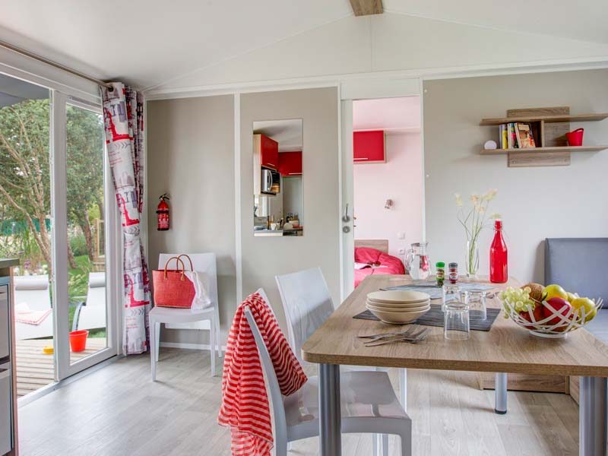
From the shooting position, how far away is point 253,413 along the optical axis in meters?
1.53

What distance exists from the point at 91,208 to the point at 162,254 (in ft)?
2.13

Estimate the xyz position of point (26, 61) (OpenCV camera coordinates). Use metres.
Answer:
(-1.79, -1.08, 3.00)

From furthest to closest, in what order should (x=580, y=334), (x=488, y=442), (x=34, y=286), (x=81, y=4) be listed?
(x=34, y=286)
(x=81, y=4)
(x=488, y=442)
(x=580, y=334)

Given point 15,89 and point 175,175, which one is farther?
point 175,175

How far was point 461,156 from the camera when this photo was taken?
335 centimetres

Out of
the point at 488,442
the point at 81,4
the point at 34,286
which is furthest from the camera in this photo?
the point at 34,286

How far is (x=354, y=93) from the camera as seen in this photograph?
11.7 feet

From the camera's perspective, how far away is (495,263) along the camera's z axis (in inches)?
83.8

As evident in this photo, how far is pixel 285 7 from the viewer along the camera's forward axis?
3194 mm

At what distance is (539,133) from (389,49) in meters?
1.30

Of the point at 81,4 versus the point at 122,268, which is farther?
the point at 122,268

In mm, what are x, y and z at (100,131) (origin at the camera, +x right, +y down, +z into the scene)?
(-1651, -791, 3733)

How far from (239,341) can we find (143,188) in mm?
2807

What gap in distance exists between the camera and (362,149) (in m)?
5.87

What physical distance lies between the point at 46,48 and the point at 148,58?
665 millimetres

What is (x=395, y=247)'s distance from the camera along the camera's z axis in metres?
5.85

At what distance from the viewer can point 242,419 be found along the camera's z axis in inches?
60.0

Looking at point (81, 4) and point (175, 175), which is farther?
point (175, 175)

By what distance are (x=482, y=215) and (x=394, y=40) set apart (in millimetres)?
1519

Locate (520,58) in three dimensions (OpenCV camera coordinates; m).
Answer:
(1.59, -1.24, 3.18)

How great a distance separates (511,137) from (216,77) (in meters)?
2.41

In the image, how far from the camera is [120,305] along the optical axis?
3830mm
